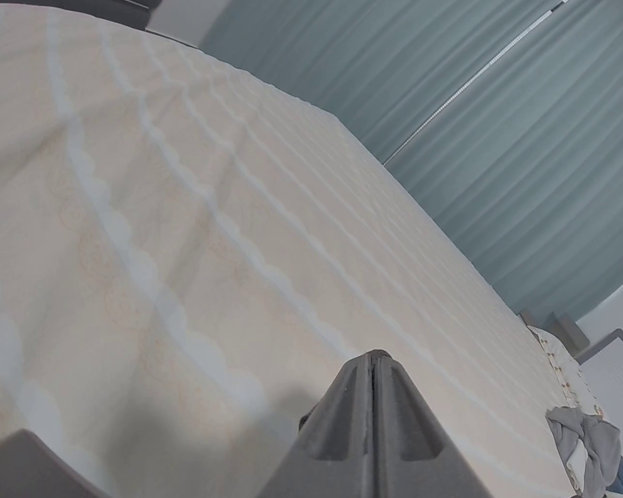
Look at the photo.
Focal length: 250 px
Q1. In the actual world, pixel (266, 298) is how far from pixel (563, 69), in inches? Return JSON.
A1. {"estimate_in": 67.9}

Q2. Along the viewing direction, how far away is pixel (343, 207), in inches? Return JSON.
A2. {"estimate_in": 14.6}

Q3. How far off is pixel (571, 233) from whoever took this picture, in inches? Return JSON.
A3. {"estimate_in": 37.6}

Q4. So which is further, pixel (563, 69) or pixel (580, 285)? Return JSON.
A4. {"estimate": "pixel (580, 285)"}

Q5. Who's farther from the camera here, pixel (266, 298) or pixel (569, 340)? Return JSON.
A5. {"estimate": "pixel (569, 340)"}

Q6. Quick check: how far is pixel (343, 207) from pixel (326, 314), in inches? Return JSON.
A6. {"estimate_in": 8.4}

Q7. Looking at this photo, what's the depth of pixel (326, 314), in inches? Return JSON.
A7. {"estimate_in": 7.7}

